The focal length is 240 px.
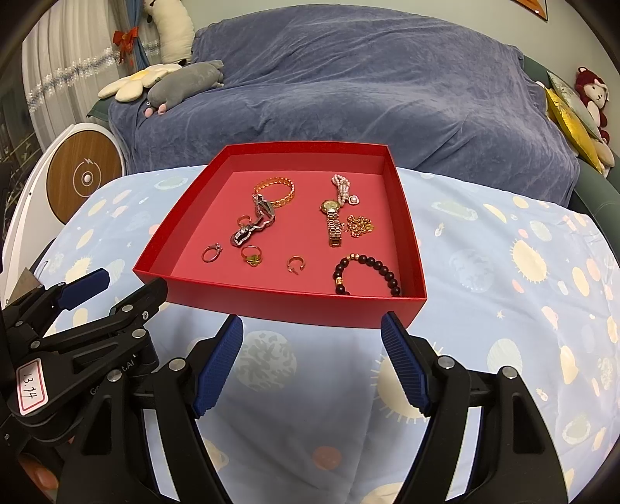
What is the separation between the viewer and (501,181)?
24.78 inches

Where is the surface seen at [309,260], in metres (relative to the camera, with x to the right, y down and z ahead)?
(0.000, 0.008, 0.233)

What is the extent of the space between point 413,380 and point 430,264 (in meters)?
0.176

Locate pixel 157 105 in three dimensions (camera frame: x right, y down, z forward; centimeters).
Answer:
(-72.6, -70.1, 80.3)

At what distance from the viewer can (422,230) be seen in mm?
249

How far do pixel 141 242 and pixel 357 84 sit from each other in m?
0.930

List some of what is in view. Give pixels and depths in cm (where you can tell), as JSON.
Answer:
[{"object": "dark bead bracelet", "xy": [367, 274]}, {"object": "gold chain bracelet", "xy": [276, 189]}, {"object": "silver bracelet", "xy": [254, 225]}, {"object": "gold watch", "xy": [334, 223], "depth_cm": 26.0}, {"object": "shallow red box", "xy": [295, 307], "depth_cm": 16.8}]

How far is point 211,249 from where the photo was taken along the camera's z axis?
24.8cm

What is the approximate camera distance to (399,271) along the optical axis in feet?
0.706

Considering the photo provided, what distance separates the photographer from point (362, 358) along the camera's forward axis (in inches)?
6.58

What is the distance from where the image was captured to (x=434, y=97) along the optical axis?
696 millimetres

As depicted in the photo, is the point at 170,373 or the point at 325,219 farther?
the point at 325,219

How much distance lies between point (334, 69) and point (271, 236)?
1010 millimetres

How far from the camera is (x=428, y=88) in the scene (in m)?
0.752

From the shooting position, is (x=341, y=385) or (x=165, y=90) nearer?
(x=341, y=385)

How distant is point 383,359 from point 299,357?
0.065 m

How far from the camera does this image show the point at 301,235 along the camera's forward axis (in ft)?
0.838

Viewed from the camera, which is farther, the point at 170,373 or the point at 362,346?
the point at 362,346
